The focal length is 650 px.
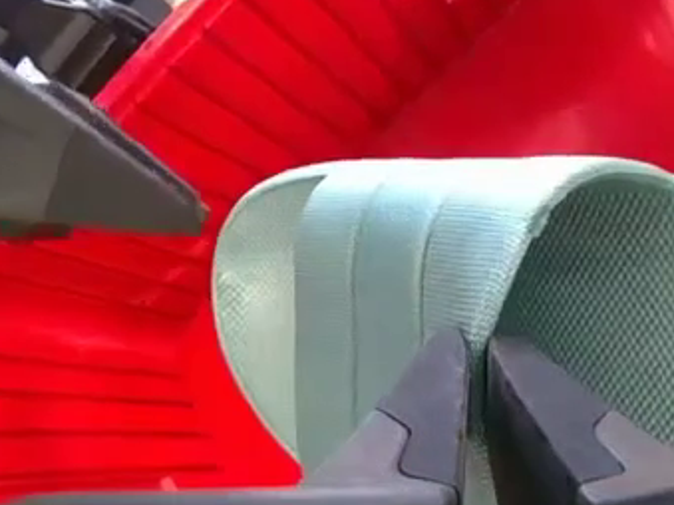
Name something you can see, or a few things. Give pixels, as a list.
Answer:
- bin (669,48)

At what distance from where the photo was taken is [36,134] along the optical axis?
20.1 centimetres

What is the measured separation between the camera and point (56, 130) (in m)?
0.202

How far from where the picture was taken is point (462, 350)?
93 millimetres

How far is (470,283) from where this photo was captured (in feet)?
0.355

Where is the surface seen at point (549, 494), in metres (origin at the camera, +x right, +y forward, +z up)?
(0.022, 0.065, -0.025)

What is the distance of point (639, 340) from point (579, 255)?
21mm

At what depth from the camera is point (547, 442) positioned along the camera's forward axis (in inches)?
2.57

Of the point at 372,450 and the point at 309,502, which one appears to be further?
the point at 372,450

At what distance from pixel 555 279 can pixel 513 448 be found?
0.060 m

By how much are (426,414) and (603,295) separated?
71 millimetres

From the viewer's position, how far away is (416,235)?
124 millimetres

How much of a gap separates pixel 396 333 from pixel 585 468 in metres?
0.067

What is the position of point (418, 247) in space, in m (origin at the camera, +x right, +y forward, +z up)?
(0.016, 0.123, 0.001)

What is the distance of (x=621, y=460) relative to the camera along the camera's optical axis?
0.198ft

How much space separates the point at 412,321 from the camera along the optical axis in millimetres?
121
